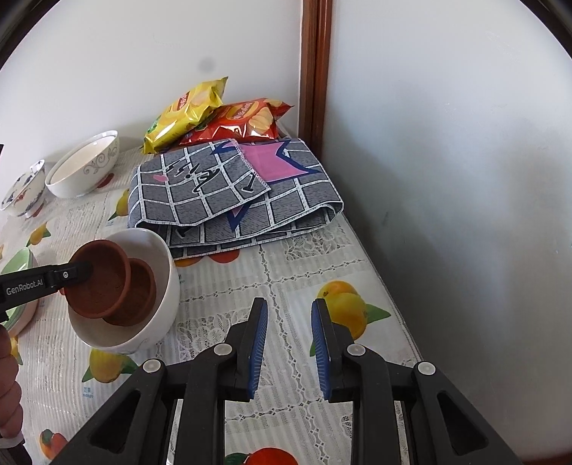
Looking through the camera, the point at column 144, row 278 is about 185 mm away.
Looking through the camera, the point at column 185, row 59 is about 378 mm away.
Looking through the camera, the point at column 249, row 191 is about 276 mm away.
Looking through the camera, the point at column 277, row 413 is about 147 mm away.
